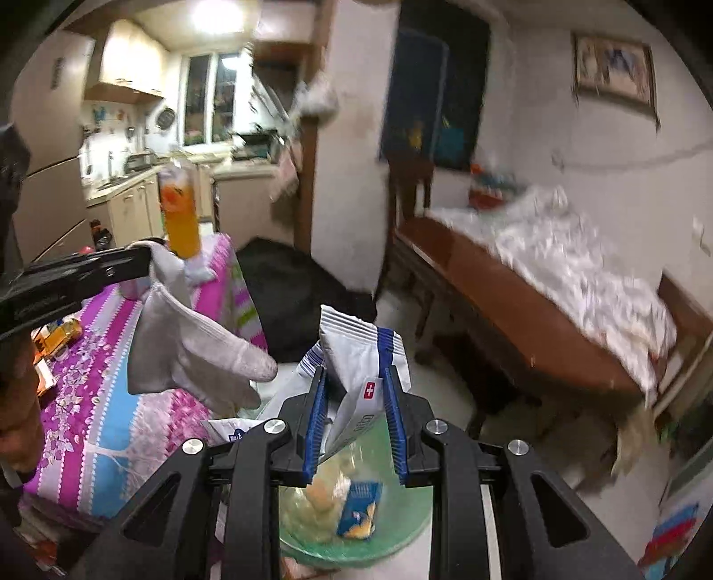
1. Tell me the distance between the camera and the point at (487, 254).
0.8 m.
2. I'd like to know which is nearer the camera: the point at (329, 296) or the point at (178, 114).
The point at (329, 296).
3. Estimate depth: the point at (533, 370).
0.4 m.
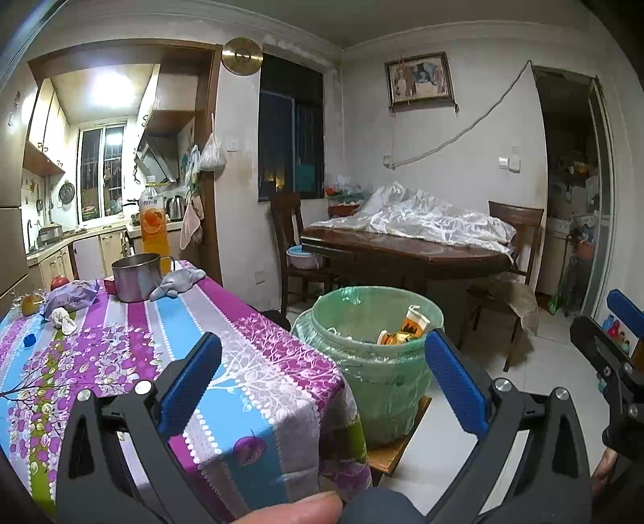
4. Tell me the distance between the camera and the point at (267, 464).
0.2 m.
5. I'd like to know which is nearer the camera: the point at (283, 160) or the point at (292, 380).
The point at (292, 380).
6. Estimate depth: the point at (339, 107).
2.2 m.
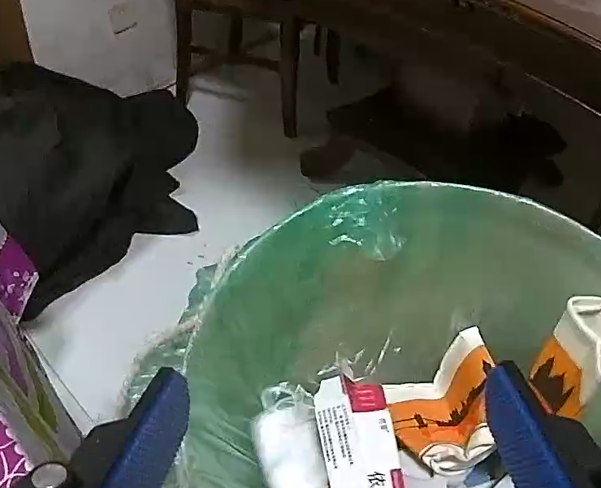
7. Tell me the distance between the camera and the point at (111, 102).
1.4 m.
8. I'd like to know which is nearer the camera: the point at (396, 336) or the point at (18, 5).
The point at (396, 336).
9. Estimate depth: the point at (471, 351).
0.3 m.
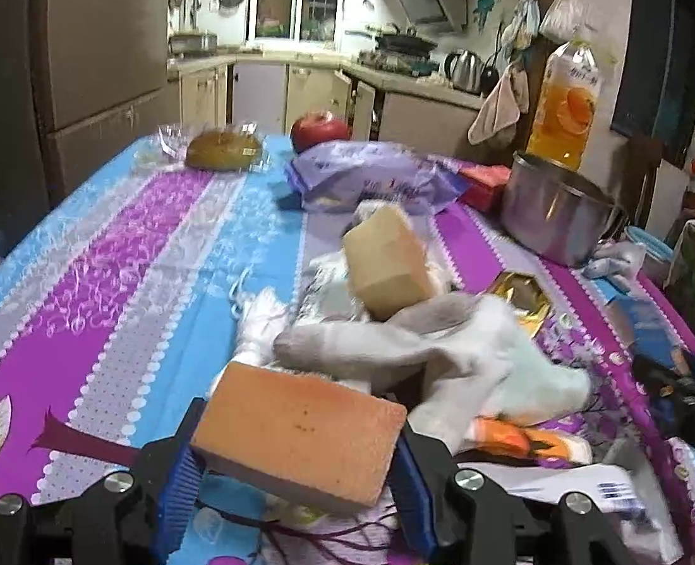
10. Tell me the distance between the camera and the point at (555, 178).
0.5 m.
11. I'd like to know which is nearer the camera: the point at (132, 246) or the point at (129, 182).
The point at (132, 246).
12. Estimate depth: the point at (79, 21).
0.5 m.
